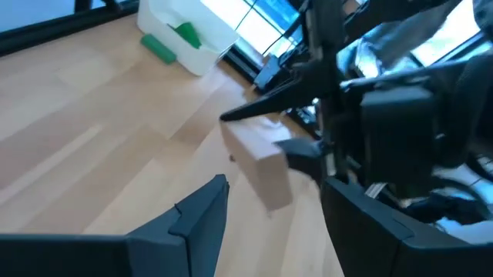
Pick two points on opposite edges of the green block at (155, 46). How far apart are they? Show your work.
Physical size ≈ 7.8 cm
Edges: (143, 36), (173, 61)
Size in pixels = √((173 - 143)² + (61 - 36)²) = 39 px
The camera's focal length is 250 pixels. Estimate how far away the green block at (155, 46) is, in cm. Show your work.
Depth = focal length × physical size / size in pixels = 250 × 7.8 / 39 = 50.0 cm
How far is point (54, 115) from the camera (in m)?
0.345
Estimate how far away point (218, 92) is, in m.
0.593
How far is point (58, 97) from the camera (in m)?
0.362
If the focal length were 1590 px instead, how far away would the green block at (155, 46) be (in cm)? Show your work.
Depth = focal length × physical size / size in pixels = 1590 × 7.8 / 39 = 318.0 cm
